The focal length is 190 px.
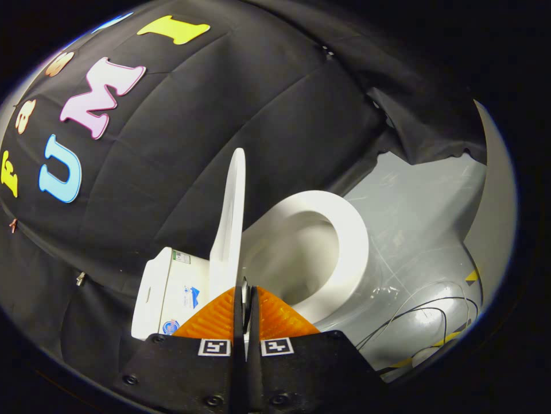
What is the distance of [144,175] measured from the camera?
58.2cm

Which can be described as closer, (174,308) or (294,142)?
(174,308)

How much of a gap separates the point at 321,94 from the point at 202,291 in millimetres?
921

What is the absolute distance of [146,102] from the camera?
1.431 feet

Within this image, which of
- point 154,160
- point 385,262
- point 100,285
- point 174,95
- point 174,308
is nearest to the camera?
point 174,308

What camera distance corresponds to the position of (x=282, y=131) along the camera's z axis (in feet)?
2.186

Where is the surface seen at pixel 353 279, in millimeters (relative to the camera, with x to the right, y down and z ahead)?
(146, 146, 298)

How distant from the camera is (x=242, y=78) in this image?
0.502 metres

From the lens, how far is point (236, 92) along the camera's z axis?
0.531 metres

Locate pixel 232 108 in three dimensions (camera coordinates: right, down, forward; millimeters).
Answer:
(-135, -396, 561)

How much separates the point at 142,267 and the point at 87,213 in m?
0.471

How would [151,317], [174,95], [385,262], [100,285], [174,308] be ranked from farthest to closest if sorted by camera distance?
[100,285], [385,262], [174,95], [174,308], [151,317]

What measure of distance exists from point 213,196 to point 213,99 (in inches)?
17.19

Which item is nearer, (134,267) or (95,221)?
(95,221)

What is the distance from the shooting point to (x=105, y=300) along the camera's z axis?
679mm

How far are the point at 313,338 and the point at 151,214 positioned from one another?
81.9 centimetres

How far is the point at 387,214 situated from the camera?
2.402 ft

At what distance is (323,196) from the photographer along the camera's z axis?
46.3 cm

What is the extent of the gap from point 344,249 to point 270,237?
0.234 metres

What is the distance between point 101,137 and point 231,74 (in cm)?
54.7

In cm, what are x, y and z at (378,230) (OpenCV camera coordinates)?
(45.2, 10.8, 72.6)

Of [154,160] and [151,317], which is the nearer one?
[151,317]

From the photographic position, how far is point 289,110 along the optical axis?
24.58 inches
